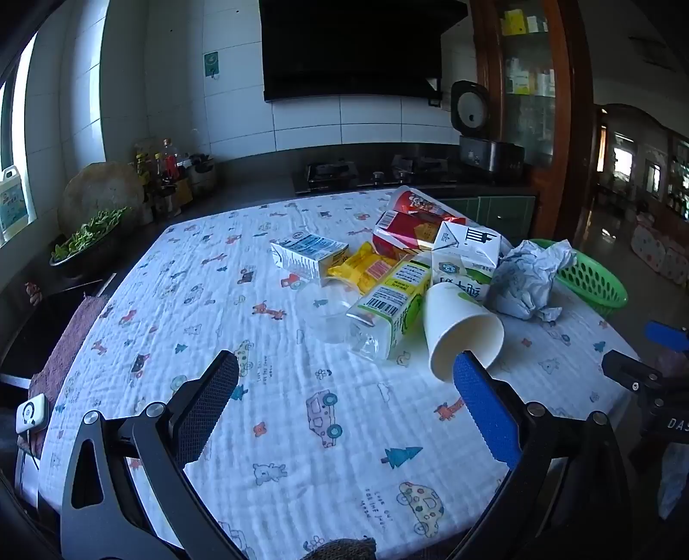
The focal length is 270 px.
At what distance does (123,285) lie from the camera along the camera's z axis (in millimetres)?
406

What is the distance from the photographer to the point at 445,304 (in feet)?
0.74

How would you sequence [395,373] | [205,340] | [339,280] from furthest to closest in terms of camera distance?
[339,280], [205,340], [395,373]

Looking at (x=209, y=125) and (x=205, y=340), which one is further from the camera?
(x=209, y=125)

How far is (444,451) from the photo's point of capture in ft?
0.55

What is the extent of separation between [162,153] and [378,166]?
3.268ft

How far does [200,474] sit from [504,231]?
4.335 ft

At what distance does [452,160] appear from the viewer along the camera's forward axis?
1.36 m

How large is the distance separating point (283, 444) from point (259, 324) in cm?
15.9

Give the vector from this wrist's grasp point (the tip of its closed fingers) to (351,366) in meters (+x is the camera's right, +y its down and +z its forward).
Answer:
(0.004, 0.051, 0.119)

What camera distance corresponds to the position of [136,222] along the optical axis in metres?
0.70

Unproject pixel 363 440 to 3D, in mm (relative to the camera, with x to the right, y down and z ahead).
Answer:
(13, 129, 183)

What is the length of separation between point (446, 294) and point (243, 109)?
1.27 metres

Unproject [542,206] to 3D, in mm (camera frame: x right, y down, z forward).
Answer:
(976, -356, 1029)

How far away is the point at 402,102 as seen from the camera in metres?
1.17

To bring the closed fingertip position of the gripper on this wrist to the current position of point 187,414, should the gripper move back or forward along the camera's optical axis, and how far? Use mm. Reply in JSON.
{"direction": "back", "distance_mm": 67}

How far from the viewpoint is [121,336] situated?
284mm

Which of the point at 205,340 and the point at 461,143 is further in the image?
the point at 461,143

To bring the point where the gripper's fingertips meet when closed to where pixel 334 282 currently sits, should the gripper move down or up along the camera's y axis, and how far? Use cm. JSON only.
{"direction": "up", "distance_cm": 2.9}

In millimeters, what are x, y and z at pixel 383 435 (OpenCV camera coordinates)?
(30, 127, 186)

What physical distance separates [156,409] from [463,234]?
26.6 centimetres

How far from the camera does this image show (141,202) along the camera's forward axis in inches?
26.57

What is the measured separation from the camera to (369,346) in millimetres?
242

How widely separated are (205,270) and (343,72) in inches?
44.77

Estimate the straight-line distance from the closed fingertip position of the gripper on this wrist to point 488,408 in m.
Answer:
0.07

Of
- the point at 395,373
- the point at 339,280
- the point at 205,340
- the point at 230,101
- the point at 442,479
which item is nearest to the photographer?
the point at 442,479

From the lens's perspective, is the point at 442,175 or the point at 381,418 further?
the point at 442,175
